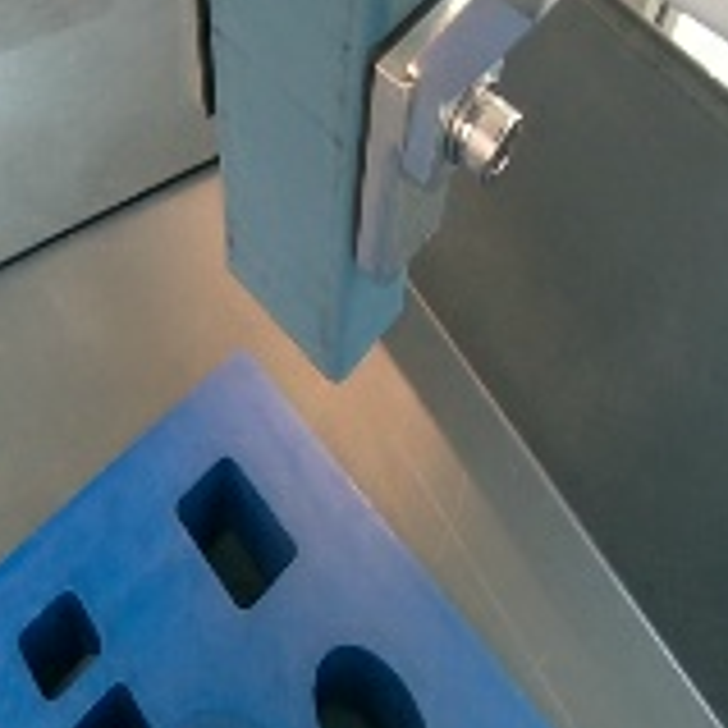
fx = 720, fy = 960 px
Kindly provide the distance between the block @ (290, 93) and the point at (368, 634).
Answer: 6.7 inches
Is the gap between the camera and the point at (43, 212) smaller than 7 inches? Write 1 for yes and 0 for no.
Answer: 0
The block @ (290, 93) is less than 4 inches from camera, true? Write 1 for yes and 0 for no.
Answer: 0
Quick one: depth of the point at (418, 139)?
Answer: 4.7 inches
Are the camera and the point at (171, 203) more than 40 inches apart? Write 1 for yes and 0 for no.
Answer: 0
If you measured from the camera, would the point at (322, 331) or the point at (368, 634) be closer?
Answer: the point at (322, 331)
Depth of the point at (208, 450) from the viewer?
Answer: 11.2 inches
